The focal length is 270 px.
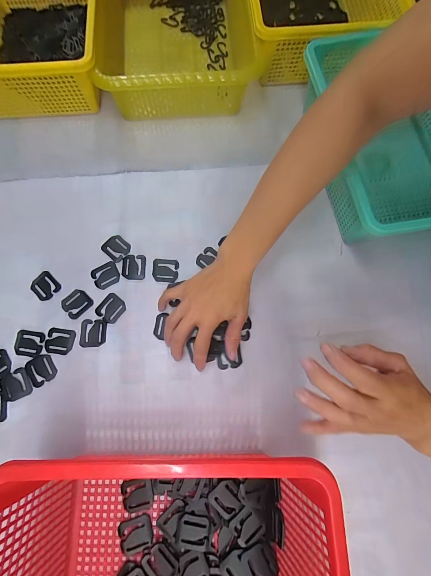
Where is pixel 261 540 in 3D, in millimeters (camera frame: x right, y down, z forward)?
(52, 291, 309)

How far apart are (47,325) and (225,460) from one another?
30.0 cm

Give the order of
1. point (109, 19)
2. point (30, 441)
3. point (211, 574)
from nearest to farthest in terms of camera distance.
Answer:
point (211, 574)
point (30, 441)
point (109, 19)

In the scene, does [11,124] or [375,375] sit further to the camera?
[11,124]

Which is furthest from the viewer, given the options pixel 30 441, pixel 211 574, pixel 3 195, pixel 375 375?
pixel 3 195

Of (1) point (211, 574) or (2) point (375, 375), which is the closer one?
(2) point (375, 375)

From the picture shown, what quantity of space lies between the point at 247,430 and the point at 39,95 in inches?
23.02

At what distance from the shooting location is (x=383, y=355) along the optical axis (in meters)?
0.257

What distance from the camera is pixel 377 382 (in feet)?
0.721

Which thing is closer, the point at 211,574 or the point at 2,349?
the point at 211,574

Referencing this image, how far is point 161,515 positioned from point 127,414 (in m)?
0.120

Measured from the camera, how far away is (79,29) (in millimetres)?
487

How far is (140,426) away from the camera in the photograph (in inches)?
13.62

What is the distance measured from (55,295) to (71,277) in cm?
3.3

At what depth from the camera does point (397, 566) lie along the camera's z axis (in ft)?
1.059

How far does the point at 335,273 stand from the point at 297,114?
28.7cm

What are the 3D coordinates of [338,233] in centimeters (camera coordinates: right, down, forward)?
(18.6, -8.1, 41.7)

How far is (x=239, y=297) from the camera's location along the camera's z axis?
0.325 metres

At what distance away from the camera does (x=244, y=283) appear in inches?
12.77

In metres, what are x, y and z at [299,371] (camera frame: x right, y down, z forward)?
(0.112, 0.112, 0.365)

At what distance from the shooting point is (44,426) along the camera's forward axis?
337 millimetres

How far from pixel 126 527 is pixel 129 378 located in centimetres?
17.0

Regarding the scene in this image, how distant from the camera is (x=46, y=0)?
49.5 centimetres
